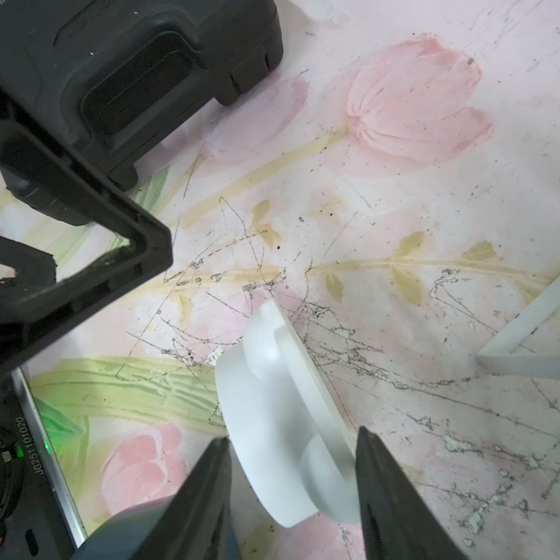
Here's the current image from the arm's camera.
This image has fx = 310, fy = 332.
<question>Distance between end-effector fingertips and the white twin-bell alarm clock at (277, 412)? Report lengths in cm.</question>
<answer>2.6 centimeters</answer>
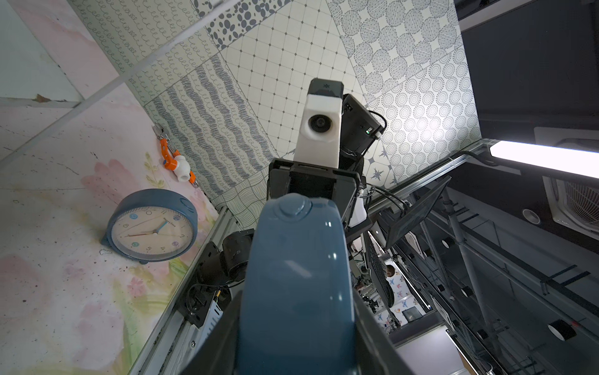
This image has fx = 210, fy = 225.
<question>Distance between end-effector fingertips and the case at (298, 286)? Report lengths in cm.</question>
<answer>2.6 centimeters</answer>
